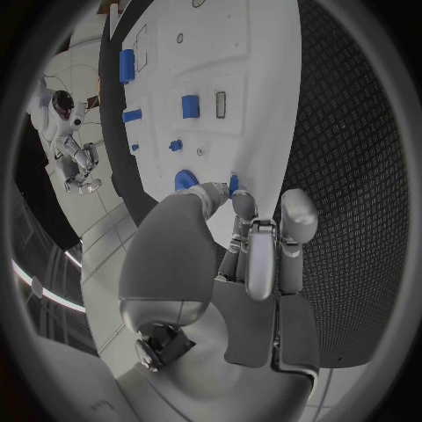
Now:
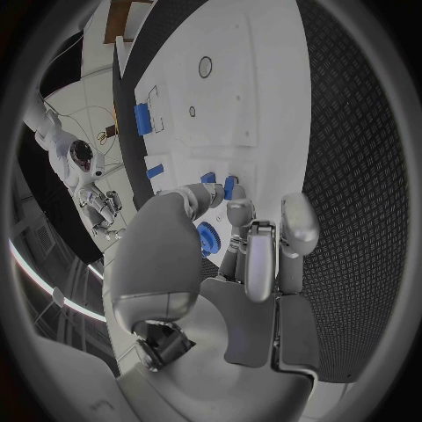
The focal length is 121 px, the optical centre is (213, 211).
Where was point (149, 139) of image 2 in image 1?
[130, 87]
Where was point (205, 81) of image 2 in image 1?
[197, 10]
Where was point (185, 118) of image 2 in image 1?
[172, 46]
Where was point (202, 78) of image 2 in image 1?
[194, 7]
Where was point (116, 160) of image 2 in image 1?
[96, 134]
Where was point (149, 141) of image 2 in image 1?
[130, 90]
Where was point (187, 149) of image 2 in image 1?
[169, 82]
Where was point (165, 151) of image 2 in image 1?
[146, 94]
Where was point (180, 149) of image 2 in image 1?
[162, 84]
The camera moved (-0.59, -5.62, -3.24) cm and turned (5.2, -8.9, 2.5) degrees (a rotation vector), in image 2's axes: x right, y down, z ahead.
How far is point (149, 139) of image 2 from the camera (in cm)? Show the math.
Match in image 1: (130, 87)
Lens distortion: too large to triangulate
Depth ≈ 27.4 cm
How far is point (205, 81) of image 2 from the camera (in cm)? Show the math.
Match in image 1: (197, 10)
Lens distortion: too large to triangulate
Depth ≈ 10.9 cm
